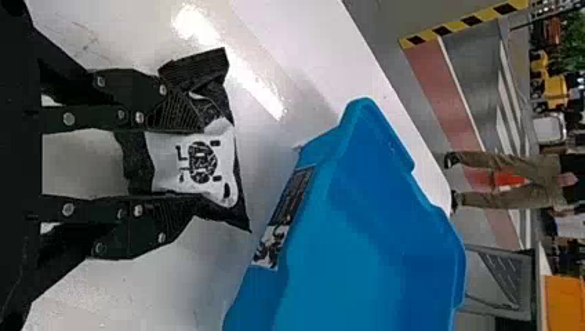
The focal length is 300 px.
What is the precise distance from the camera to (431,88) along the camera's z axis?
2657 mm

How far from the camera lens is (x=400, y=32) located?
7.454 feet

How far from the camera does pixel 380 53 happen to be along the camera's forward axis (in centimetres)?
203.0
